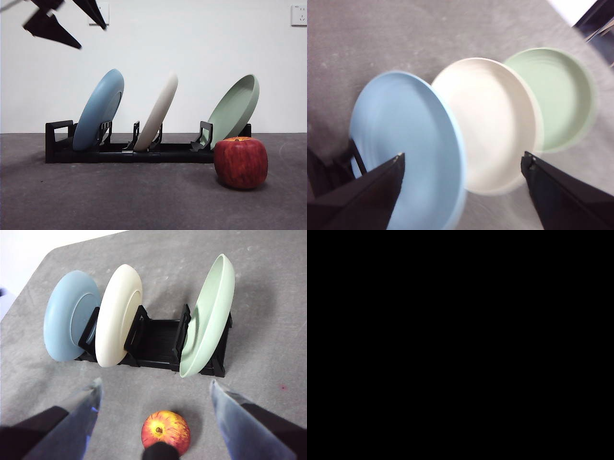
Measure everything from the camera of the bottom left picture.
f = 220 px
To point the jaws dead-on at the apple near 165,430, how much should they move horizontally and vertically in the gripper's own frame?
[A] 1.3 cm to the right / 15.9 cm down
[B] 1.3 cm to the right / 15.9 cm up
[A]
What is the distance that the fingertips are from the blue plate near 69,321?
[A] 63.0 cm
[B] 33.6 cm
[B]
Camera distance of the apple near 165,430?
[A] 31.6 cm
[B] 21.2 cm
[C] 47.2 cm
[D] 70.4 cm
[A]
